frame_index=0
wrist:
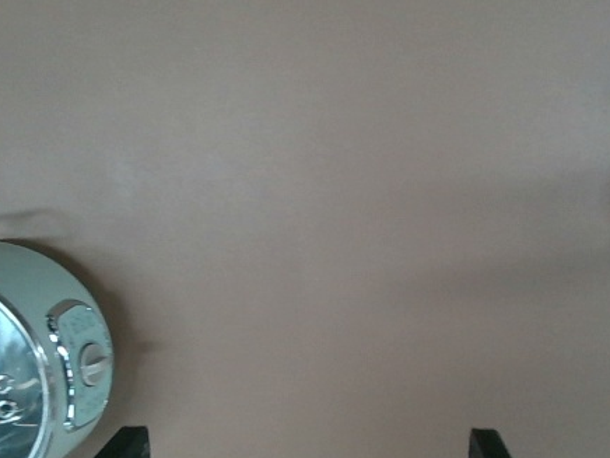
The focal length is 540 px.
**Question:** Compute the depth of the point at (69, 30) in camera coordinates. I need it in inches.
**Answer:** About 23.0 in.

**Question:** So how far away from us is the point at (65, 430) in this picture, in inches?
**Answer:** The depth is 19.6 in.

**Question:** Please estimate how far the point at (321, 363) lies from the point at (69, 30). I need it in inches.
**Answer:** Just about 17.3 in.

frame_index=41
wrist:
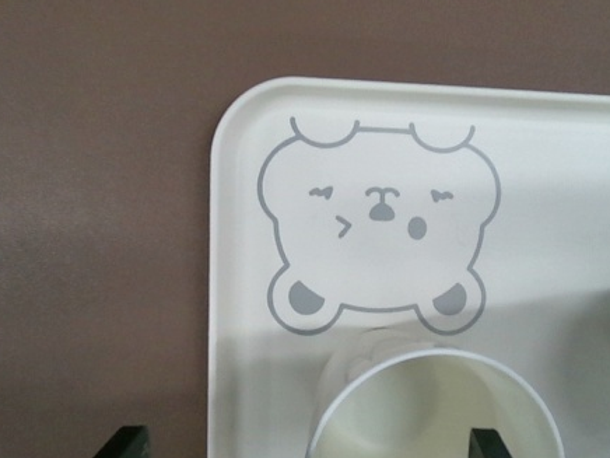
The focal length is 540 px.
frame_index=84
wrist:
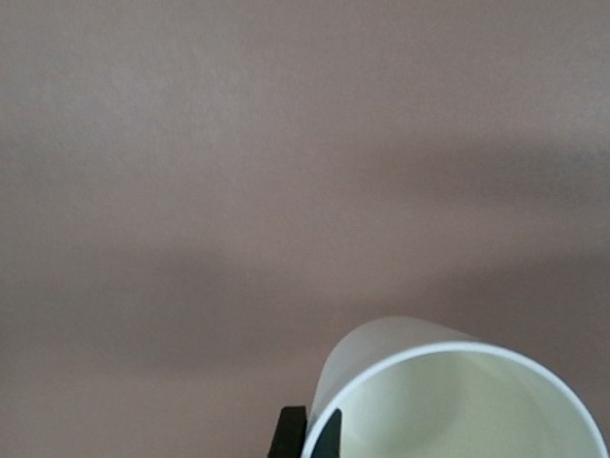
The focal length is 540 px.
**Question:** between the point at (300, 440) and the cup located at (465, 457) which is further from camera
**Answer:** The cup located at (465, 457) lies farther out.

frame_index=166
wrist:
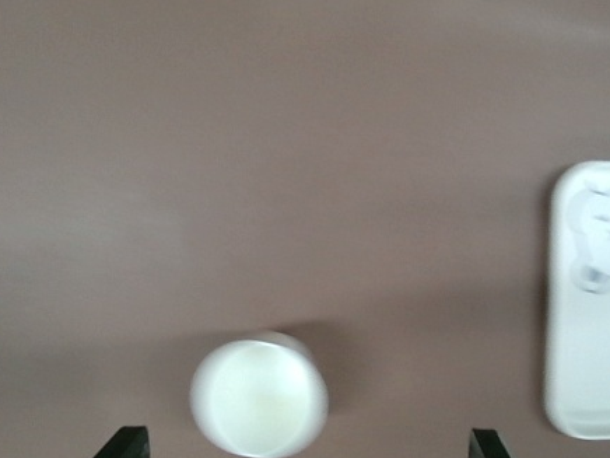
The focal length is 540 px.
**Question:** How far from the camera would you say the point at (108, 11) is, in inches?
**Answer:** Roughly 16.9 in.

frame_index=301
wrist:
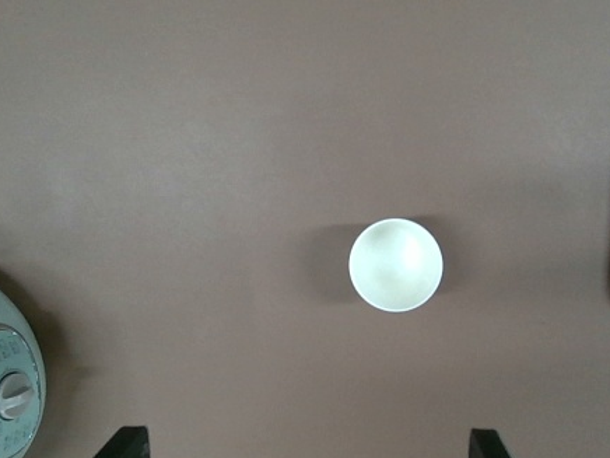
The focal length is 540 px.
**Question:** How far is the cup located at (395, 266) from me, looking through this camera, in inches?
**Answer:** Depth: 18.9 in.

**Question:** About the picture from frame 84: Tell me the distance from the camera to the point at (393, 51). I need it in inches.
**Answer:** It's roughly 11.3 in from the lens.

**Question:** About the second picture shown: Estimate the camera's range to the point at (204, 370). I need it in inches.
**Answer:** Estimated at 9.0 in.

